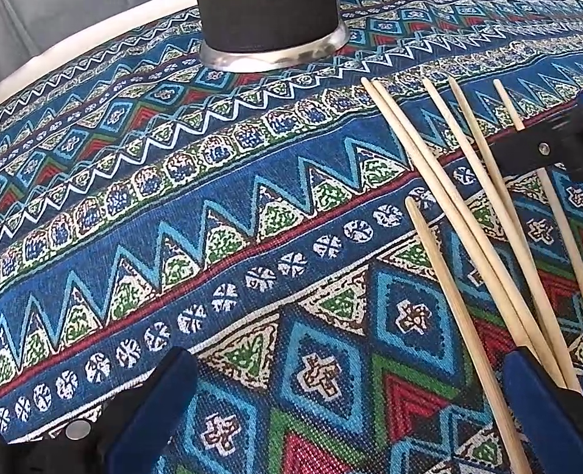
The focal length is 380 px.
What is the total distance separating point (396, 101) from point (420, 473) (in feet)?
0.596

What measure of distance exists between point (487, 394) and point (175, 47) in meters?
0.324

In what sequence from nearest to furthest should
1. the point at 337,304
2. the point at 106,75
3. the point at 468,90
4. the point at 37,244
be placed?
the point at 337,304 < the point at 37,244 < the point at 468,90 < the point at 106,75

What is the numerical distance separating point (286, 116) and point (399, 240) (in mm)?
99

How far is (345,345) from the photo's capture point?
11.9cm

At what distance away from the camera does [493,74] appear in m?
0.214

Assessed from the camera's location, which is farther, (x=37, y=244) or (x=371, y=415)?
(x=37, y=244)

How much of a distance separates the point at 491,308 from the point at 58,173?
0.242 metres

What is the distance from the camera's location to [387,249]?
0.139 metres

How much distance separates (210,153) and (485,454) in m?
0.177

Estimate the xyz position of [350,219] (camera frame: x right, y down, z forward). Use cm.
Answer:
(2.4, -0.7, 15.0)

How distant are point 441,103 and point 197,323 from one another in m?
0.171

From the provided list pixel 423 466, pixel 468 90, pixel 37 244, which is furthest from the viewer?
pixel 468 90

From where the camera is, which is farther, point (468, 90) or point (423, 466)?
point (468, 90)

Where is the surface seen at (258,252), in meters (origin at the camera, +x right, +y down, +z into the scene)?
(-0.013, 0.006, 0.145)

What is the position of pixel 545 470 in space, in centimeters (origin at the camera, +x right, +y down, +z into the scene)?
(6.0, 5.8, 6.3)

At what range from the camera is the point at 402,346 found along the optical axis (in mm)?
115

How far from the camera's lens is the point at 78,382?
0.120 metres

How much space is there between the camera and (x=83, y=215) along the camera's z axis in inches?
6.80

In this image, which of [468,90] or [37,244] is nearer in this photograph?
[37,244]

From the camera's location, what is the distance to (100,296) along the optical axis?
0.142 metres

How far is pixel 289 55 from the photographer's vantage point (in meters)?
0.234

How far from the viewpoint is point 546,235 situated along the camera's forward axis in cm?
13.2
